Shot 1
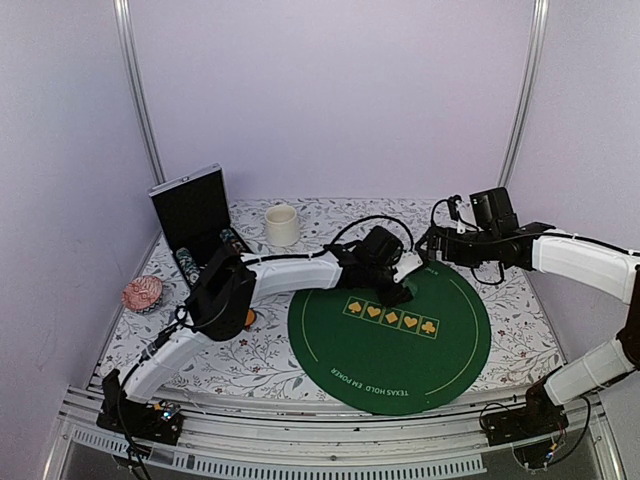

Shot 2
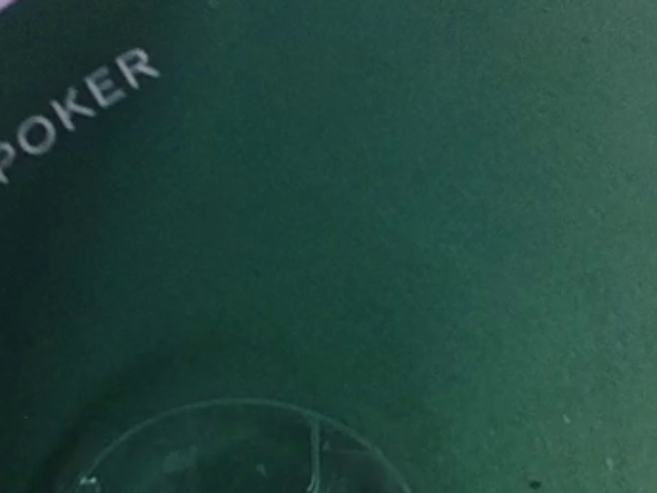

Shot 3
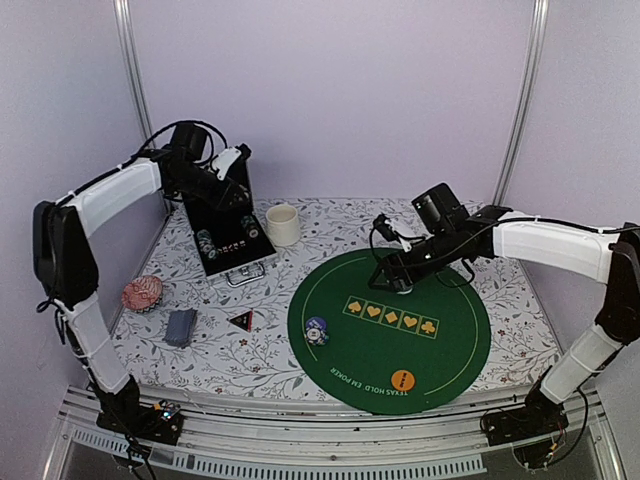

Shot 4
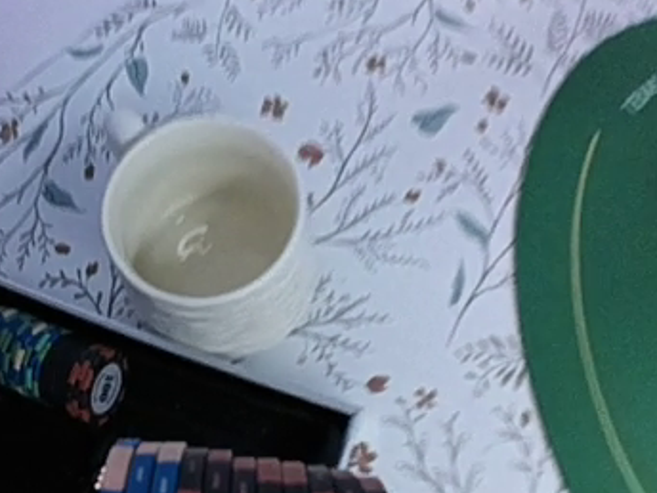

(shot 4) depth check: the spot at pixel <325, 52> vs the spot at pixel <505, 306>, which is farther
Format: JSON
{"result": "spot at pixel <325, 52>"}
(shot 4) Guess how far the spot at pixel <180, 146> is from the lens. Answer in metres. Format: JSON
{"result_m": 0.301}
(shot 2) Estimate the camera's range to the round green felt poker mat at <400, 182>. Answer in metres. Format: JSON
{"result_m": 0.130}
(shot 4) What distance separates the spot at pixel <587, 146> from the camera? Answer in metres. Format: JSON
{"result_m": 0.393}
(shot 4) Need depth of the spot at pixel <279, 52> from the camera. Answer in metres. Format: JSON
{"result_m": 0.414}
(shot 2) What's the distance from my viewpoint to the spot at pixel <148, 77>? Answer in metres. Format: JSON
{"result_m": 0.144}
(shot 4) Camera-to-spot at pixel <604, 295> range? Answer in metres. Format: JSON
{"result_m": 0.354}
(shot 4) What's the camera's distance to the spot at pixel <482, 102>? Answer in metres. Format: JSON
{"result_m": 0.404}
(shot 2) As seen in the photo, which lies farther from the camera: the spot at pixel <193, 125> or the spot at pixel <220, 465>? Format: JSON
{"result": "spot at pixel <193, 125>"}
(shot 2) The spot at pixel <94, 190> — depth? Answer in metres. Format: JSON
{"result_m": 0.133}
